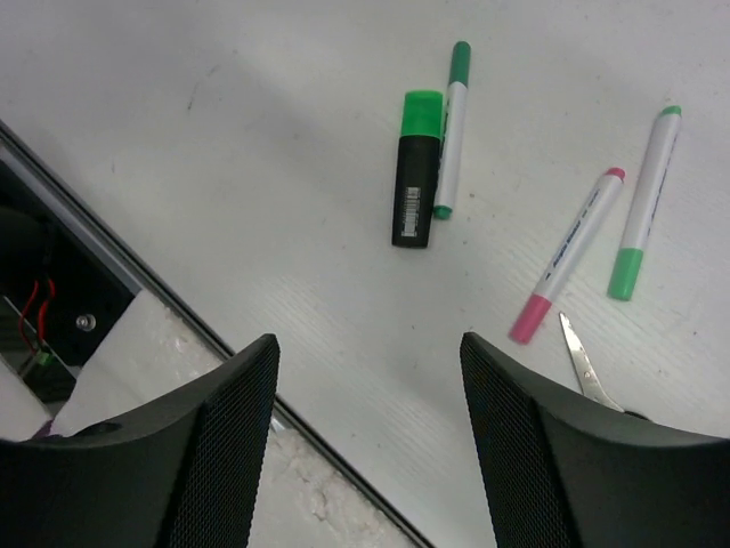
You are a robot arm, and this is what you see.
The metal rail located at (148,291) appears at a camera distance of 33.3cm.
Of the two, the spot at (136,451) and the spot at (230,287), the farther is the spot at (230,287).
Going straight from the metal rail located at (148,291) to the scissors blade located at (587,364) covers 30.7cm.
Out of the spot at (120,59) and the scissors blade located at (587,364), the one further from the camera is the spot at (120,59).
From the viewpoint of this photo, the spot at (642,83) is 28.3cm away.
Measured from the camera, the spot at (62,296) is 33.7cm away.
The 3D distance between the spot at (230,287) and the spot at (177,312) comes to 4.4cm.
